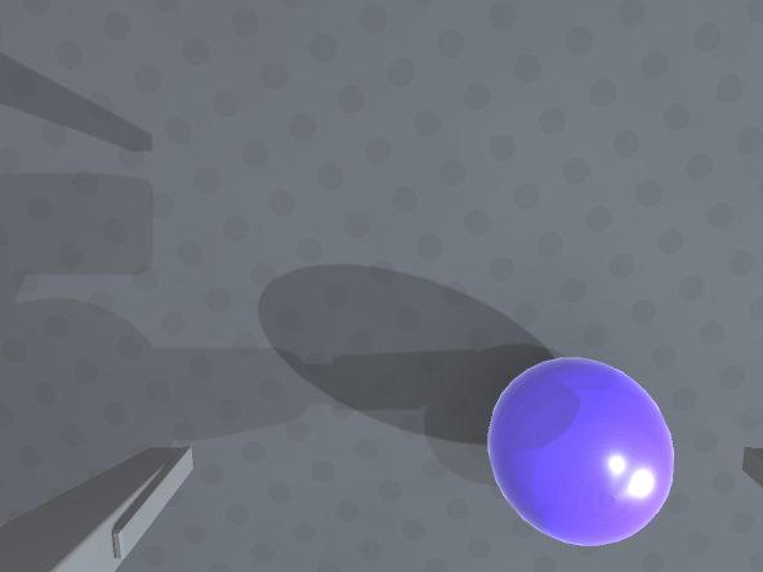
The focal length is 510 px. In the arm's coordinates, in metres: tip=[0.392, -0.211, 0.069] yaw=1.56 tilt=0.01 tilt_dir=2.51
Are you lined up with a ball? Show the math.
Ball: pixel (580, 451)
Spot straight below the gripper: (441, 329)
Error right in the image ≈ 0.035 m
Error up in the image ≈ -0.019 m
Image right, in the arm's axes = (cos(yaw), sin(yaw)) = (cos(1.56), sin(1.56)) = (0.011, 1.000)
Image up, in the arm's axes = (-sin(yaw), cos(yaw)) = (-1.000, 0.011)
Move = error right × image right + error up × image up = 0.035 × (0.011, 1.000) + (-0.019) × (-1.000, 0.011) = (0.019, 0.035) m
New position = tip + move = (0.392, -0.211) + (0.019, 0.035) = (0.411, -0.176) m
Distance to move = √(0.019² + 0.035²) = 0.040 m
Lined up (within 0.02 m)? 0.040 ≥ 0.02, so no
